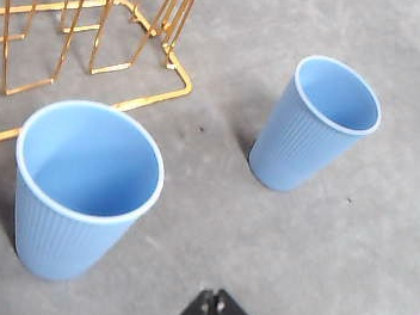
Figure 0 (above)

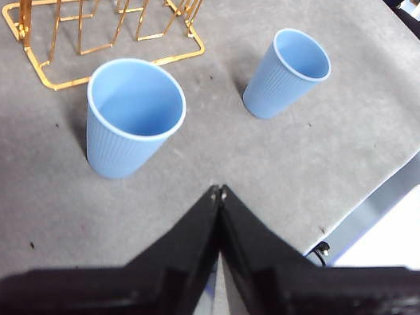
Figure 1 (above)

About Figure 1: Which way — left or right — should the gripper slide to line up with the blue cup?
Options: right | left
left

